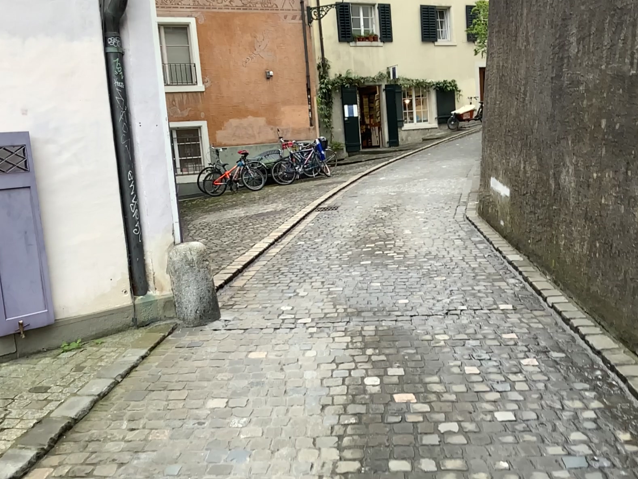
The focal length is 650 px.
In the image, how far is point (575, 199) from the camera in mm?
4326

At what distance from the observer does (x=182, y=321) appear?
14.3ft

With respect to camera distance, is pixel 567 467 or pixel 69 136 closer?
pixel 567 467

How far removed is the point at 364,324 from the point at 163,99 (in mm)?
2033

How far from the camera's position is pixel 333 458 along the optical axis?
2.70m

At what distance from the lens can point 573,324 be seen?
4.01m

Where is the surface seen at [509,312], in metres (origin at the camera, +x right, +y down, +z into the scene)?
(1.29, 0.49, 4.36)

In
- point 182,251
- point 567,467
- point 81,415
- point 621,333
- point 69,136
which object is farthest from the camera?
point 182,251

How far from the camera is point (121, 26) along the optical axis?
13.8ft

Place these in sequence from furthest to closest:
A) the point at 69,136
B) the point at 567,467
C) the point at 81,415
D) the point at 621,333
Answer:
1. the point at 69,136
2. the point at 621,333
3. the point at 81,415
4. the point at 567,467

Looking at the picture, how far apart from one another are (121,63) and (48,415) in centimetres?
227

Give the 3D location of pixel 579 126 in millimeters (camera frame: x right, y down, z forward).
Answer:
(1744, -752, 4285)

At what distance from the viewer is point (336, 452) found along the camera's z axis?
9.02ft

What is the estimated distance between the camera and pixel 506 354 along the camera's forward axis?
11.9 feet

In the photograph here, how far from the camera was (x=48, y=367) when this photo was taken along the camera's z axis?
3.70 metres

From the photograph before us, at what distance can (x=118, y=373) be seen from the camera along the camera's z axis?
3.59m

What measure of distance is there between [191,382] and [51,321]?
1.08 meters

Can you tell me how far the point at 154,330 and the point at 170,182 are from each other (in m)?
1.01

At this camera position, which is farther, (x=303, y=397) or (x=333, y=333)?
(x=333, y=333)

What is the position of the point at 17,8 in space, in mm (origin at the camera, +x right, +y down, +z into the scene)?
(-1752, -1344, 3771)

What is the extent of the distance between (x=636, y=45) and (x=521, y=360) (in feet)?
5.95

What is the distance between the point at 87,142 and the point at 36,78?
47cm

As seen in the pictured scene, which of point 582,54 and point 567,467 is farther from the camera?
point 582,54
